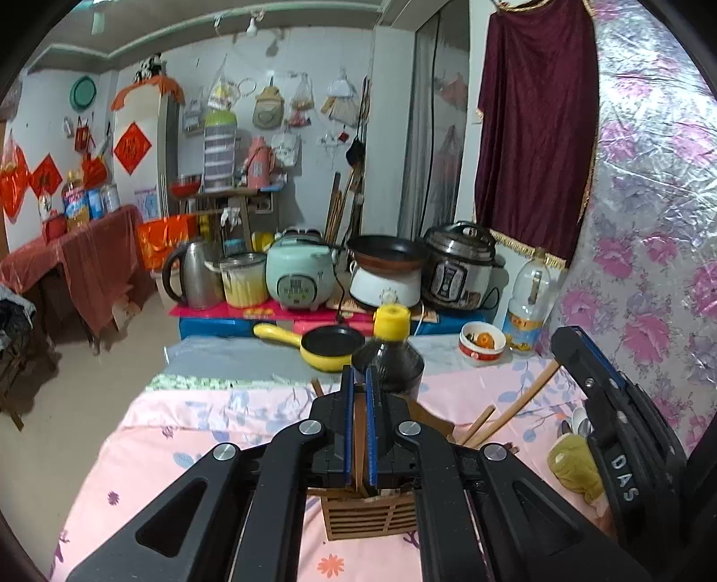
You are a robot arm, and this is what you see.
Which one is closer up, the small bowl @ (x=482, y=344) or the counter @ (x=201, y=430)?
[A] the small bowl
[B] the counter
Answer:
[B]
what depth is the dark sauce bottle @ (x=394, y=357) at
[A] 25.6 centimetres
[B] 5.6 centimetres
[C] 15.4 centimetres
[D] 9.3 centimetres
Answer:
[A]
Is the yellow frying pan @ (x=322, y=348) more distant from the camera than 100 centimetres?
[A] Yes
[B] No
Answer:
[B]
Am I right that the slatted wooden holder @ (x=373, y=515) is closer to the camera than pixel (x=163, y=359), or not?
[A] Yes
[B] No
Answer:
[A]
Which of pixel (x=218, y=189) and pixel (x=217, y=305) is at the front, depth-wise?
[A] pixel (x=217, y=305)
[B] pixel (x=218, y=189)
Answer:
[A]
